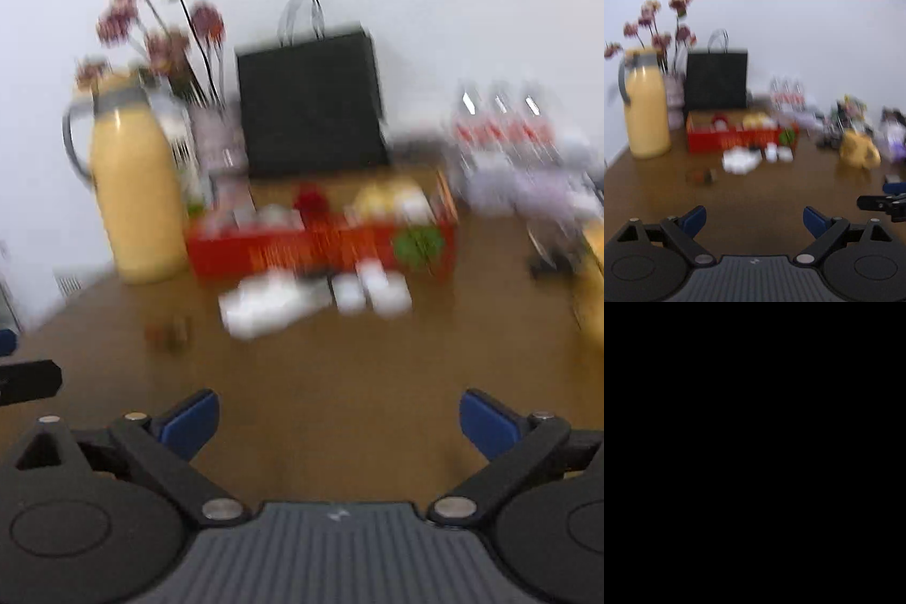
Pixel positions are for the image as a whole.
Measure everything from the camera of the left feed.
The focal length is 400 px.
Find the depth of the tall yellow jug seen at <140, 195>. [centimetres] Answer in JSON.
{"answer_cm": 52.9}

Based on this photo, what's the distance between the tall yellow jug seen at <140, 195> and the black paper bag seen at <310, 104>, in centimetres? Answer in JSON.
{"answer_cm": 32.3}

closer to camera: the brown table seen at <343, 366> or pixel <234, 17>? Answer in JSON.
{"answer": "brown table seen at <343, 366>"}

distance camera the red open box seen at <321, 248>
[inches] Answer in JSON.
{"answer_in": 17.4}

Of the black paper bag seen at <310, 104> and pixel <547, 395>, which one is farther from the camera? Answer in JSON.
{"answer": "black paper bag seen at <310, 104>"}

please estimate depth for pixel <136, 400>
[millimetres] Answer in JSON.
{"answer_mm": 325}

